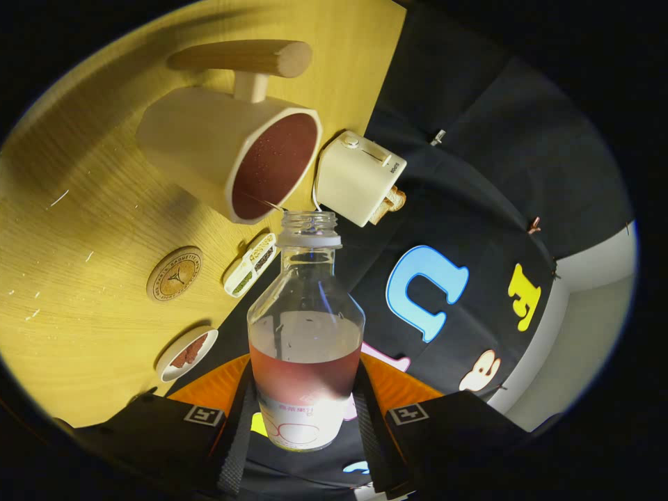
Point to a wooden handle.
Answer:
(243, 58)

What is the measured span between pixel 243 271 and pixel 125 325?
222 millimetres

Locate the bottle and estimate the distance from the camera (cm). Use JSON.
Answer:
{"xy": [304, 335], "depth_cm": 9.1}

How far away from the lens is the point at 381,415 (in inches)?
2.69

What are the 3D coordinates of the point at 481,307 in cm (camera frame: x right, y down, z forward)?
(61.0, 25.4, 75.9)

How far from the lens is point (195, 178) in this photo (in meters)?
0.07

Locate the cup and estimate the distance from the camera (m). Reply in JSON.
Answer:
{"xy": [237, 150], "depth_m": 0.060}

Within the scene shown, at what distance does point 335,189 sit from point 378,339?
0.53 m

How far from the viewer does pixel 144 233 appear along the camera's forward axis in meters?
0.14

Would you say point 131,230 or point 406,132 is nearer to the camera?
point 131,230

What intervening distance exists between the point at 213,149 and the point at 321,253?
2.59 inches

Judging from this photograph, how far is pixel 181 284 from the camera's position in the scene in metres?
0.22

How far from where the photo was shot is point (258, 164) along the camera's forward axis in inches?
4.73

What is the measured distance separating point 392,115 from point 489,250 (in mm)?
800

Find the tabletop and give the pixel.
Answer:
(66, 230)

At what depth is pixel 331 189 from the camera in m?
0.48

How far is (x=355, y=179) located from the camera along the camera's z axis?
41.4cm

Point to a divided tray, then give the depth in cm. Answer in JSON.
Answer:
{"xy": [251, 264], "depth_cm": 37.2}

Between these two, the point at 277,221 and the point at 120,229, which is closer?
the point at 120,229

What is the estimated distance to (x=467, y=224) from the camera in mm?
842

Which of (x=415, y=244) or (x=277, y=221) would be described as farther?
(x=415, y=244)

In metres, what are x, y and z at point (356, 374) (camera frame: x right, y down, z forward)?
(0.015, 0.081, 0.113)
